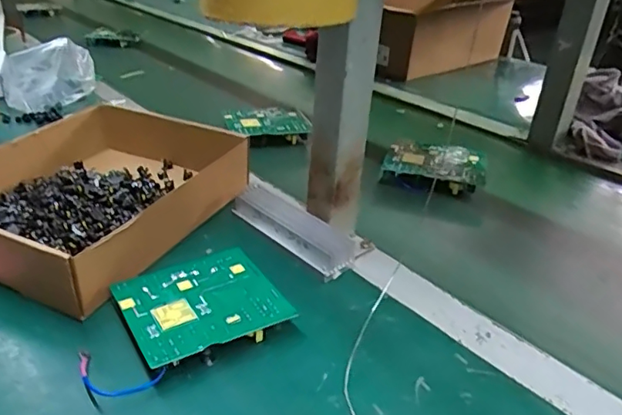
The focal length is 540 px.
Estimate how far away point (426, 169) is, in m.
0.729
